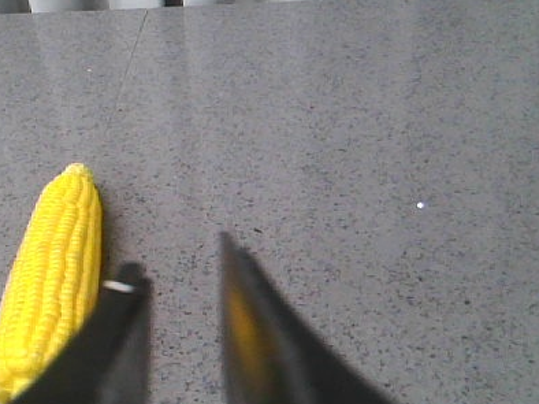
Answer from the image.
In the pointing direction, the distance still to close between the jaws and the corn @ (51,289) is 19.2 centimeters.
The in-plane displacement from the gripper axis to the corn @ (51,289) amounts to 6.8 centimeters left and 12.8 centimeters down.
